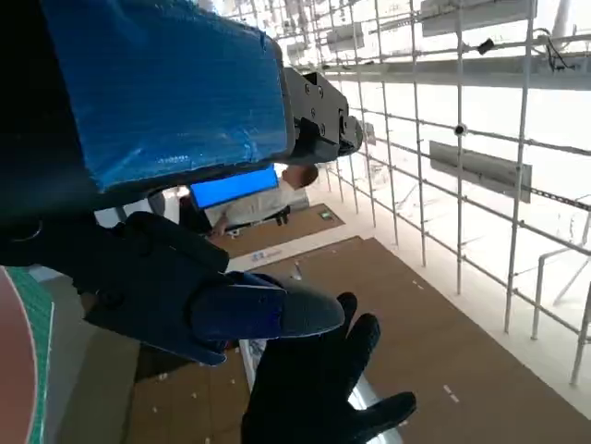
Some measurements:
(1) For this image, determine the depth of the surface at column 500, row 259.
Solution: 2.96 m
(2) which is deeper the surface at column 25, row 402 or the surface at column 81, row 389
Solution: the surface at column 81, row 389
(3) Could you estimate how far the surface at column 212, row 191 is from the camera?
Solution: 1.42 m
